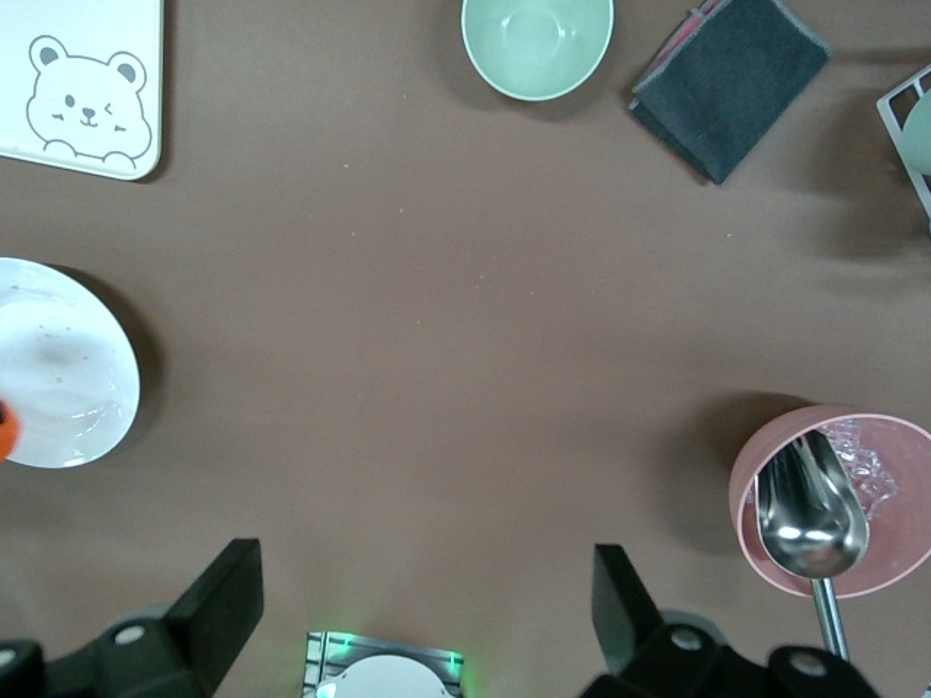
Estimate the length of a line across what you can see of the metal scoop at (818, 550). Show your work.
Real span: about 8.9 cm
Edges: (785, 569), (867, 523)
Span in pixels = sqrt((867 - 785)^2 + (569 - 523)^2) = 94 px
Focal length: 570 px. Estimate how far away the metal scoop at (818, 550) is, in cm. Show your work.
Depth = focal length * real span / span in pixels = 570 * 8.9 / 94 = 54.0 cm
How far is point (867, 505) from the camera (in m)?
0.579
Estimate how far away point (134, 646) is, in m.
0.102
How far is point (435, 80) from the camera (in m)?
0.509
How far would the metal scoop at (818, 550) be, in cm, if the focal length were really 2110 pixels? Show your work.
Depth = focal length * real span / span in pixels = 2110 * 8.9 / 94 = 199.8 cm
